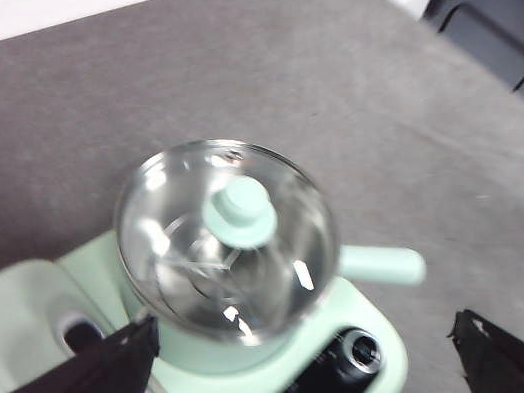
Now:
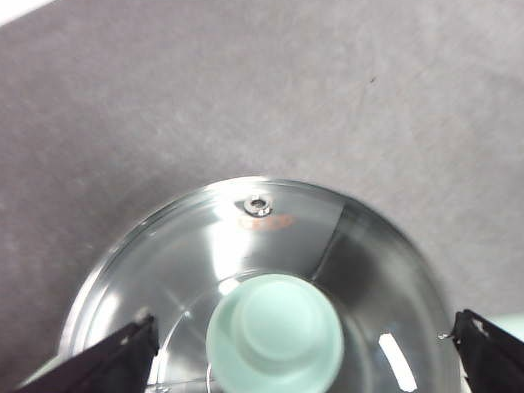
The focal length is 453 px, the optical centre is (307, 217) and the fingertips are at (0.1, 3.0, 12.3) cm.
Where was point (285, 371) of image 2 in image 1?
[244, 225]
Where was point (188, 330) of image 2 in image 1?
[179, 233]
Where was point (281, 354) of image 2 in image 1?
[245, 210]
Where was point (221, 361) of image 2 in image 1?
[212, 218]
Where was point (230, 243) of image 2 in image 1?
[213, 181]
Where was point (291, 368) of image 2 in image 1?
[248, 224]
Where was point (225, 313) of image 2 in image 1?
[216, 197]
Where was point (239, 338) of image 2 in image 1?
[224, 202]
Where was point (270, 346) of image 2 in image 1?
[239, 207]
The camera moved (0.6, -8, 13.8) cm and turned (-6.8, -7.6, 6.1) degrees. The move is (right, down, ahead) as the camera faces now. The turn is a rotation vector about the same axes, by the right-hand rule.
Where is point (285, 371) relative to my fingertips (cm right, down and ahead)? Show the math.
Match in image 1: (244, 225)
Lens distortion: small
With the camera's turn undone = (244, 225) rotated by (6.8, 7.6, -6.1) degrees = (303, 175)
Disparity in y = 175 - 371 = -196 px
Pixels from centre = 175 - 217 = -42 px
Depth = (focal length * move down - pixels from centre * move ahead) / disparity = (453 * (-8) - (-42) * 13.8) / (-196) = (-3624 - (-579.6)) / (-196) = -3044.4 / (-196) = 15.5 cm
Right of the camera = (x - centre x) * depth / focal length = (285 - 307) * 15.5 / 453 = -0.8 cm
Down from the camera = (y - centre y) * depth / focal length = (371 - 217) * 15.5 / 453 = 5.3 cm
Offset = (right, down, depth) - fingertips = (-0.8, 5.3, 15.5) - (0.1, 3.0, 12.3) = (-0.9, 2.3, 3.2) cm
If I closed now, would that point be between the fingertips? no
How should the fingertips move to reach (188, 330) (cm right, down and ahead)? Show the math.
Match in image 1: (179, 233)
Lens distortion: small
With the camera's turn undone = (179, 233) rotated by (6.8, 7.6, -6.1) degrees = (241, 190)
Disparity in y = 190 - 330 = -140 px
Pixels from centre = 190 - 217 = -27 px
Depth = (focal length * move down - pixels from centre * move ahead) / disparity = (453 * (-8) - (-27) * 13.8) / (-140) = (-3624 - (-372.6)) / (-140) = -3251.4 / (-140) = 23.2 cm
Right of the camera = (x - centre x) * depth / focal length = (188 - 307) * 23.2 / 453 = -6.1 cm
Down from the camera = (y - centre y) * depth / focal length = (330 - 217) * 23.2 / 453 = 5.8 cm
Offset = (right, down, depth) - fingertips = (-6.1, 5.8, 23.2) - (0.1, 3.0, 12.3) = (-6.2, 2.8, 10.9) cm
If I closed now, would that point be between the fingertips? no
